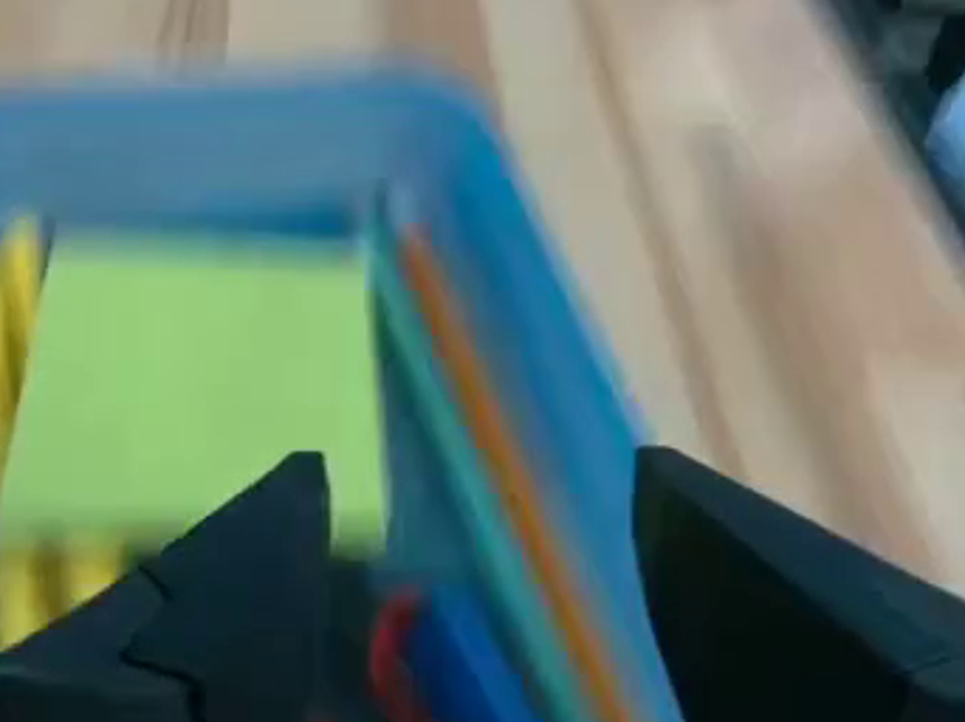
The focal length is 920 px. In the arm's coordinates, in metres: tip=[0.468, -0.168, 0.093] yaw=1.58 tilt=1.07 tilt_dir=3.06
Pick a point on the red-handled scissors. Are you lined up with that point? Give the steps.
Red-handled scissors: pixel (385, 647)
Going straight down, the gripper lands at: (381, 711)
Offset right in the image: about 0.000 m
Offset up in the image: about 0.012 m
Image right, in the arm's axes = (cos(yaw), sin(yaw)) = (cos(1.58), sin(1.58)) = (-0.009, 1.000)
Image up, in the arm's axes = (-sin(yaw), cos(yaw)) = (-1.000, -0.009)
Move = offset right * image right + offset up * image up = 0.000 * (-0.009, 1.000) + 0.012 * (-1.000, -0.009) = (-0.012, 0.000) m
Goal = tip + move = (0.468, -0.168) + (-0.012, 0.000) = (0.456, -0.168) m
Length of the move = sqrt((-0.012)^2 + 0.000^2) = 0.012 m
Lined up (within 0.02 m)? 0.012 < 0.02, so yes
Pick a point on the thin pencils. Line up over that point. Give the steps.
Thin pencils: pixel (455, 427)
Going straight down, the gripper lands at: (381, 711)
Offset right in the image: about 0.017 m
Offset up in the image: about 0.066 m
Image right, in the arm's axes = (cos(yaw), sin(yaw)) = (cos(1.58), sin(1.58)) = (-0.009, 1.000)
Image up, in the arm's axes = (-sin(yaw), cos(yaw)) = (-1.000, -0.009)
Move = offset right * image right + offset up * image up = 0.017 * (-0.009, 1.000) + 0.066 * (-1.000, -0.009) = (-0.066, 0.016) m
Goal = tip + move = (0.468, -0.168) + (-0.066, 0.016) = (0.402, -0.152) m
Length of the move = sqrt((-0.066)^2 + 0.016^2) = 0.068 m
Lined up already (within 0.02 m)? 0.068 >= 0.02, so no
